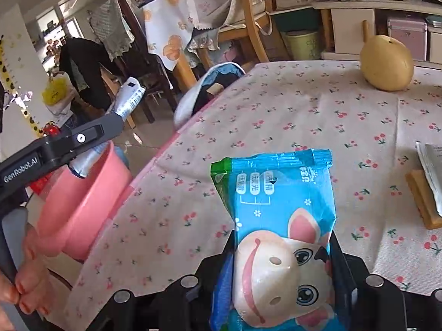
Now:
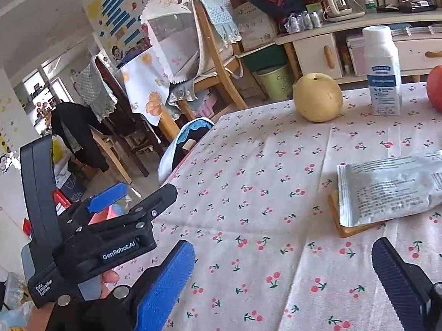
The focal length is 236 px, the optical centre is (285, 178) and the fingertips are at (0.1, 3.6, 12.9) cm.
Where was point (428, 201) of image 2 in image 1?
out of view
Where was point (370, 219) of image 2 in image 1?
out of view
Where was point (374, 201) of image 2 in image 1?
out of view
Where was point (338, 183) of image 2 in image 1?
[422, 163]
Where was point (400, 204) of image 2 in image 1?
out of view
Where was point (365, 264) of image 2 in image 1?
out of view
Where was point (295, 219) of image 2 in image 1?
[369, 197]
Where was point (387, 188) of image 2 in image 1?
out of view
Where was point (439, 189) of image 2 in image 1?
out of view
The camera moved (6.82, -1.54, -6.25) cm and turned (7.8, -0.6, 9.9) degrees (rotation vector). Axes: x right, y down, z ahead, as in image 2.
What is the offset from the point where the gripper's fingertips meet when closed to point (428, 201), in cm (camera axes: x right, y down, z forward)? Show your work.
Match in image 1: out of view, so can't triangulate
Depth by eye ≈ 18.1 cm
Right of the camera ≈ 12.7 cm
Down from the camera ≈ 2.1 cm
From the fingertips = (right, down, depth) - fingertips = (12.7, 2.1, 18.1) - (0.1, 3.6, 12.9) = (12.6, -1.5, 5.2) cm
If I closed now, would that point be between the fingertips? no
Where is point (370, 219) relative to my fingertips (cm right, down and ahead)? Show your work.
Match in image 1: out of view, so can't triangulate
Depth by eye ≈ 19.6 cm
Right of the camera ≈ 7.5 cm
Down from the camera ≈ 3.7 cm
From the fingertips = (right, down, depth) - fingertips = (7.5, 3.7, 19.6) - (0.1, 3.6, 12.9) = (7.4, 0.1, 6.7) cm
If I closed now, would that point be between the fingertips? no
